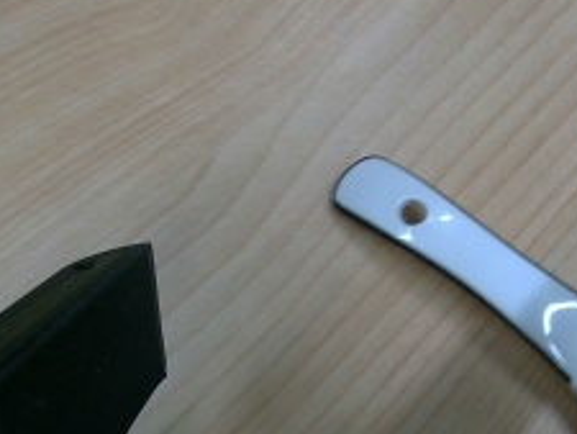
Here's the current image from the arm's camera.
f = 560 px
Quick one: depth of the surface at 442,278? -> 12.9 cm.
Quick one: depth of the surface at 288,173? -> 14.0 cm.
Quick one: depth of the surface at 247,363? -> 12.6 cm.
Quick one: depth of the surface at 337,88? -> 14.7 cm.
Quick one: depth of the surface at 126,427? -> 8.3 cm.
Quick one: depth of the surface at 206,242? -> 13.6 cm.
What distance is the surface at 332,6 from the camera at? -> 15.6 cm.
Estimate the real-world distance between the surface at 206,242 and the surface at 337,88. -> 5.2 cm.
